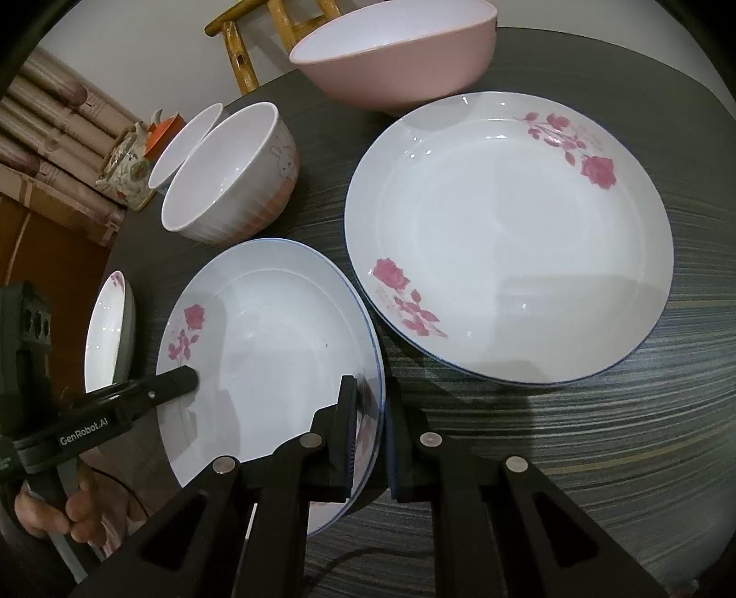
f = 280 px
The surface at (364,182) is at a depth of 136 mm.
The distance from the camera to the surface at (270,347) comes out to 168 mm.
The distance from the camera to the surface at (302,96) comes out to 254 mm.
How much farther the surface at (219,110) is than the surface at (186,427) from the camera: 49 mm.
